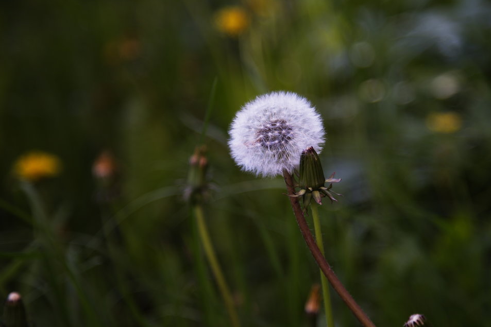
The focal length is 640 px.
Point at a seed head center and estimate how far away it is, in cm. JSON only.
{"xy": [274, 135], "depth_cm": 28.7}
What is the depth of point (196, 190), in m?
0.359
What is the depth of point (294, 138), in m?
0.286
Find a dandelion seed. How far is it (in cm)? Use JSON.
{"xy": [274, 134], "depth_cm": 28.7}
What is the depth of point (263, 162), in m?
0.281
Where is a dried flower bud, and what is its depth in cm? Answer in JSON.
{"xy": [311, 321], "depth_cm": 35.9}
